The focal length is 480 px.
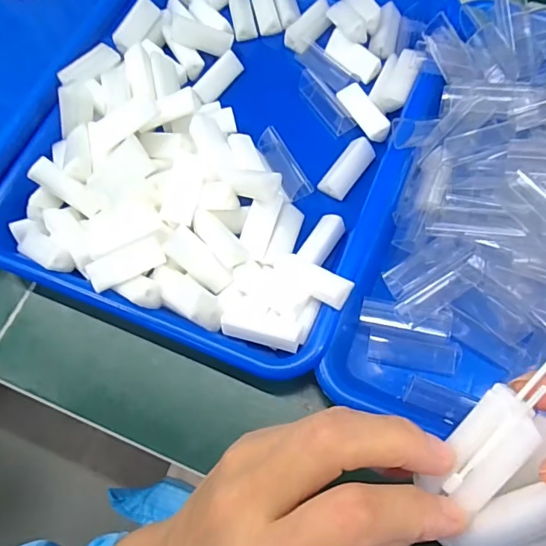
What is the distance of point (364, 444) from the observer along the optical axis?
0.15m

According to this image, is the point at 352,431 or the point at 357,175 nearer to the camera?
the point at 352,431

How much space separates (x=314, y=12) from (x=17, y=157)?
0.25 m

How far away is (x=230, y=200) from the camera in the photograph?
0.31m

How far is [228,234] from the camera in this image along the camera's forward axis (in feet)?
1.00

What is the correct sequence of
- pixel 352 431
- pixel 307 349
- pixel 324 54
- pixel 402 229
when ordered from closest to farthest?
pixel 352 431 → pixel 307 349 → pixel 402 229 → pixel 324 54

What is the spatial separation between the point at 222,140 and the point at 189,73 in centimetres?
8.8

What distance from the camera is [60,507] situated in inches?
43.85

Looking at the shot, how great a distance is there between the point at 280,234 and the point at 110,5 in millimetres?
240

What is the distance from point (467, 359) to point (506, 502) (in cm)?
13.3

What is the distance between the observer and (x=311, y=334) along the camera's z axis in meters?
0.28

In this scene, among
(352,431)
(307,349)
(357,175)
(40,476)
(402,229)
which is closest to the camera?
(352,431)

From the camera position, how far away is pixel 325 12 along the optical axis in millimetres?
385

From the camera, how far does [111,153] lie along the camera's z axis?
32.8 cm

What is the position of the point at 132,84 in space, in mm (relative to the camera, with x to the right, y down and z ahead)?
(-101, -137, 354)

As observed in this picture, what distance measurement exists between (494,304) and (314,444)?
19.3cm

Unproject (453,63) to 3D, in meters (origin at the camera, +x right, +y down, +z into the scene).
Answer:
(0.125, -0.145, 0.328)

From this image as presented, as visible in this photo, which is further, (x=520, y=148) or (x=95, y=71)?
(x=95, y=71)

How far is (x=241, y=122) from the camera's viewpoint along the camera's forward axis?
0.37m

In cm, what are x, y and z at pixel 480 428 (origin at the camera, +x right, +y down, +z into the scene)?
(7.6, 5.7, 16.9)

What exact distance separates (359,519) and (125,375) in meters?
0.67

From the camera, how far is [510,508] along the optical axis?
0.16 m

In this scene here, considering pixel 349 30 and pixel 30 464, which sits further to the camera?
pixel 30 464
